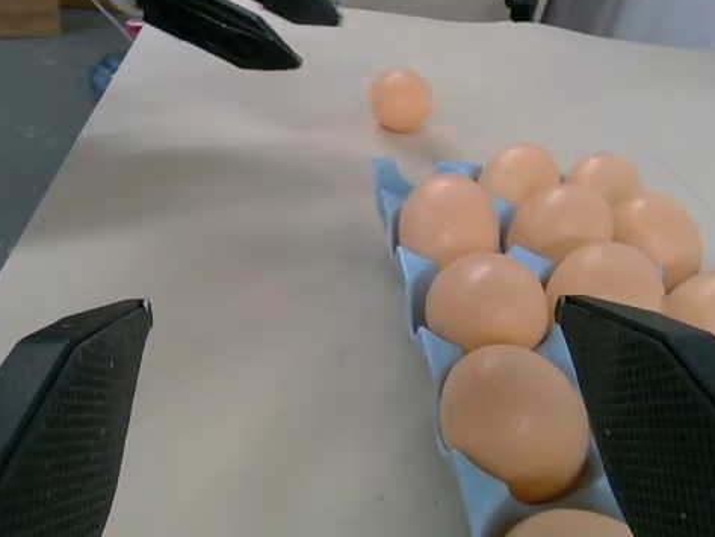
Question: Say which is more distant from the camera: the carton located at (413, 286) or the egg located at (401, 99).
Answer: The egg

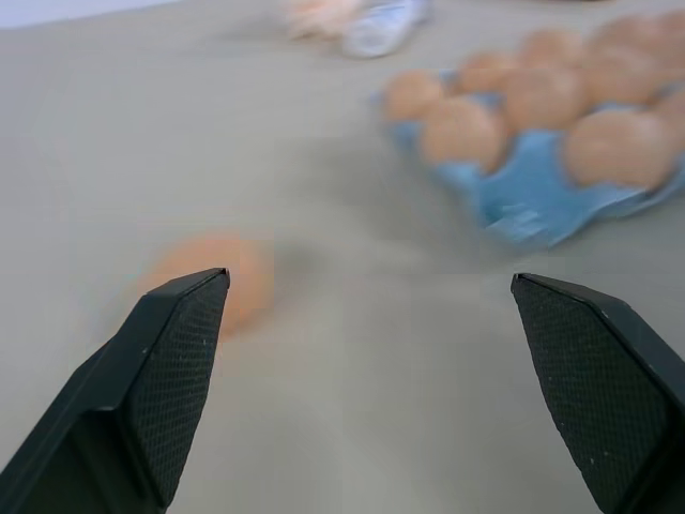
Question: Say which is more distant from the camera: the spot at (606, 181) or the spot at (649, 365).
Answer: The spot at (606, 181)

